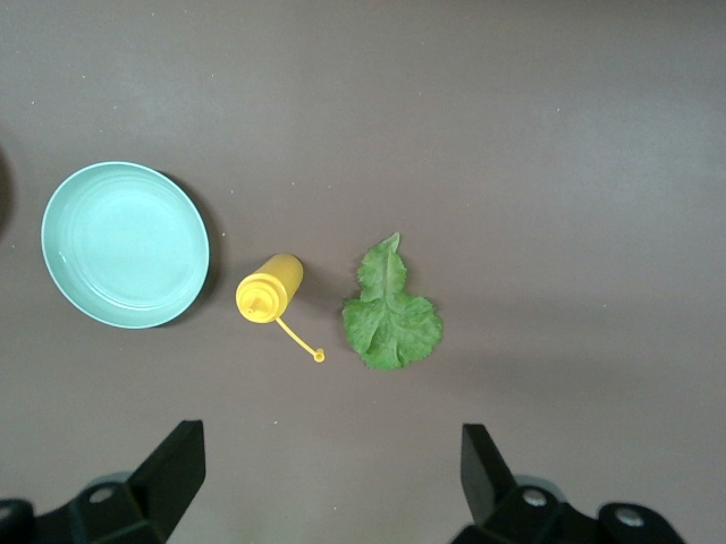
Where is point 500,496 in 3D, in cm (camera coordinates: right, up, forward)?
(3.4, -5.7, 11.1)

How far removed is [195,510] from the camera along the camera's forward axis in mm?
614

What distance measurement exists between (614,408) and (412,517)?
310 mm

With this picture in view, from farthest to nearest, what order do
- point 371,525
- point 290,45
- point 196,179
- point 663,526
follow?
1. point 371,525
2. point 196,179
3. point 290,45
4. point 663,526

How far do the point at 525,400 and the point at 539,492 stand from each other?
508 mm

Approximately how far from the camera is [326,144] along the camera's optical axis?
0.51 m

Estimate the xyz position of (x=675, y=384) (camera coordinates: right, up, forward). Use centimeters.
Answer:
(40.1, -14.4, 56.3)

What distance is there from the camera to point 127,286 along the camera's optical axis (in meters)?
0.54

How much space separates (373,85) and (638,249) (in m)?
0.37

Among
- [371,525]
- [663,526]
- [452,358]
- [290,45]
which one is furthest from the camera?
[371,525]

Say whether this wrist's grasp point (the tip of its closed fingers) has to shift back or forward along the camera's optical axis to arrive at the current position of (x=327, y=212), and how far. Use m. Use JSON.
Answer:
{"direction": "forward", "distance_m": 0.363}

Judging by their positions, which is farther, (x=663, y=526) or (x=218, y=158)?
(x=218, y=158)

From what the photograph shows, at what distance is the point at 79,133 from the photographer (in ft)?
1.68

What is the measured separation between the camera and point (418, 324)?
54.0 cm

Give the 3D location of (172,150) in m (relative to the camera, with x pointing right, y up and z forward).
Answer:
(-0.228, 0.146, 0.515)

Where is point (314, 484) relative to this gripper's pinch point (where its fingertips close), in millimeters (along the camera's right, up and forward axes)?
(-60, -231, 438)

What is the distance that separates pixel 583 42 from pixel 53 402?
0.80m

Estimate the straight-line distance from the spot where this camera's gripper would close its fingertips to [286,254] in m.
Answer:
0.39

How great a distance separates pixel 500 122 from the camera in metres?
0.50

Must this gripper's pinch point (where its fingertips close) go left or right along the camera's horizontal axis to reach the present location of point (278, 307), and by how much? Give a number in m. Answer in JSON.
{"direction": "left", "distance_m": 0.068}

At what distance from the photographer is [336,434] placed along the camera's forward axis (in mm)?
586

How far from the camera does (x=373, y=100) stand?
500 millimetres

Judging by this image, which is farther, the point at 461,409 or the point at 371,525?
the point at 371,525

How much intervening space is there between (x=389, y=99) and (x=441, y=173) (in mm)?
104

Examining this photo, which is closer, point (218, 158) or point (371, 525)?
point (218, 158)

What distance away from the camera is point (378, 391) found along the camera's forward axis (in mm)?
572

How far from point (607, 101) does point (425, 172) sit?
0.22m
